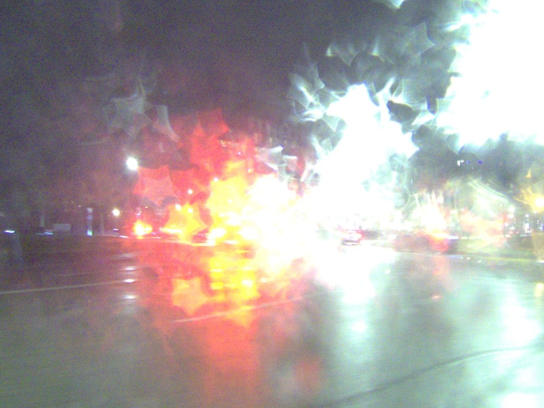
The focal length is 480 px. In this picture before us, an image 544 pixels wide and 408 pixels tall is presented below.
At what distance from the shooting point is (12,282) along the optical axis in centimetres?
966

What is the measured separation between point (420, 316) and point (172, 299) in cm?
416

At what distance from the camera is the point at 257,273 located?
12572mm

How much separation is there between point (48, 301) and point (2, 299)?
0.78 meters

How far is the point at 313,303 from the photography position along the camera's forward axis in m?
8.56

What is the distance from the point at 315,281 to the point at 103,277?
502 centimetres

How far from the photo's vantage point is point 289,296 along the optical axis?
912 centimetres

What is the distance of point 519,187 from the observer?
64.5 feet

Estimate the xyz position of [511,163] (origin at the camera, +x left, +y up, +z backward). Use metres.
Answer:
(-9.43, 1.51, -19.80)

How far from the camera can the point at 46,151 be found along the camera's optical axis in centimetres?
6833

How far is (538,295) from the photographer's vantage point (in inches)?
406

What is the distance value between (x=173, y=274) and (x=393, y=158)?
37.8 meters

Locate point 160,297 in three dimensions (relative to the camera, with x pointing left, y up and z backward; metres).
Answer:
(2.06, -1.65, -8.61)

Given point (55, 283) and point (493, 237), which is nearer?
point (55, 283)

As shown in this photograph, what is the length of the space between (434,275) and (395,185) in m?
34.2

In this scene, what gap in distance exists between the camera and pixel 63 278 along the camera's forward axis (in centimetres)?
1076

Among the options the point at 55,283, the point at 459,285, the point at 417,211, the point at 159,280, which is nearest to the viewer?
the point at 55,283

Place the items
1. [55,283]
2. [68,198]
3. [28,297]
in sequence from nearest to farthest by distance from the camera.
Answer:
[28,297], [55,283], [68,198]

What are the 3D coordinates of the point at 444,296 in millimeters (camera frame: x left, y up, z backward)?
(-3442, -1794, -9834)

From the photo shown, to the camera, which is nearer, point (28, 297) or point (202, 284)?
point (28, 297)

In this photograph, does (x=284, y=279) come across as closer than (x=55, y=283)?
No

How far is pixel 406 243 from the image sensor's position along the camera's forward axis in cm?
4635

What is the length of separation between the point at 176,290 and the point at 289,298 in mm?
2269
